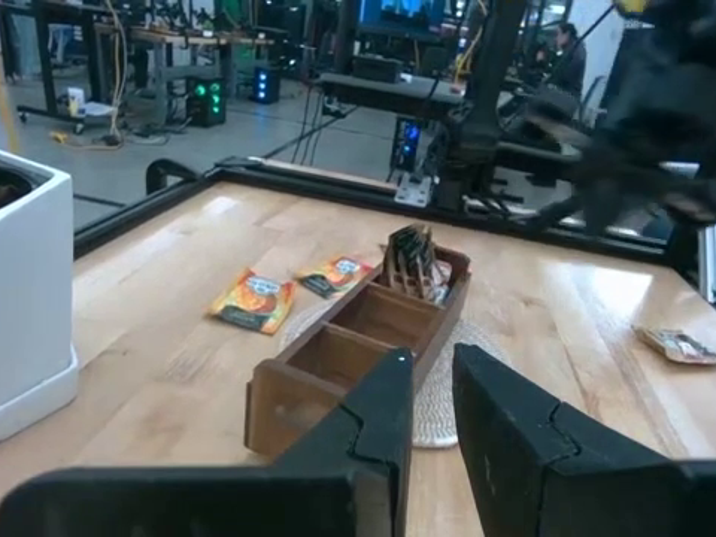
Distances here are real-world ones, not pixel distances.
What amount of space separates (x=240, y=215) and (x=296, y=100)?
4.52 m

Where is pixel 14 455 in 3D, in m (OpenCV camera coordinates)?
(-0.194, 0.106, 0.280)

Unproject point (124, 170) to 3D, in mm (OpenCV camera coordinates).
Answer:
(-1384, -581, 2944)

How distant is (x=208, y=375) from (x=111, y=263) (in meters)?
0.20

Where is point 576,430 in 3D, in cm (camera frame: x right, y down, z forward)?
(3.0, 2.2, 6.4)

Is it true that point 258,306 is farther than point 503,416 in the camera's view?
Yes

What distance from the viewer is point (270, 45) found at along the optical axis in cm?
418.8

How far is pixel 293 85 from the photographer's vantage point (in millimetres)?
4912

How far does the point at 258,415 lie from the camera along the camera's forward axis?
0.899 feet

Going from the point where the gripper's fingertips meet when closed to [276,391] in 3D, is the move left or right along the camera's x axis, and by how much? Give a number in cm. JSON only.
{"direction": "left", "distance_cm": 6.0}

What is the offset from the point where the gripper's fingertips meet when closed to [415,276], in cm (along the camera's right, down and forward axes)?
(3.3, -1.3, 29.9)

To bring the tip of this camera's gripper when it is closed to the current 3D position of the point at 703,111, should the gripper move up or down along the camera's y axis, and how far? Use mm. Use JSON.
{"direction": "up", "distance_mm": 129}

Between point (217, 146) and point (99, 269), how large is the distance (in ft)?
10.87

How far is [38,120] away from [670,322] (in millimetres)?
4291

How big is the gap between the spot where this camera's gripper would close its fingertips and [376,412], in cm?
3.9

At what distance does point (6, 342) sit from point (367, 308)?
0.23m

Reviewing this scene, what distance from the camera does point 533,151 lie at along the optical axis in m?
0.91

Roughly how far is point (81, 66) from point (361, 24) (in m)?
3.49

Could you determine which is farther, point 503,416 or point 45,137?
point 45,137

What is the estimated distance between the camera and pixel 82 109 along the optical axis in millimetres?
3545

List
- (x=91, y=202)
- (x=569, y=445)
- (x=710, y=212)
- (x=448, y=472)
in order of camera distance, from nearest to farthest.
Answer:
(x=569, y=445) < (x=448, y=472) < (x=710, y=212) < (x=91, y=202)

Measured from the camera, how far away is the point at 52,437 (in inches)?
11.58

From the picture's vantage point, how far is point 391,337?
1.237ft

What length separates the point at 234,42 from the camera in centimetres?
390.2

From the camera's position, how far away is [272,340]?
1.336 ft

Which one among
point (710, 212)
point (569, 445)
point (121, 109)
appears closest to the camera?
point (569, 445)

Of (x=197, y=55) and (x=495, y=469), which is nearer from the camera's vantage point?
(x=495, y=469)
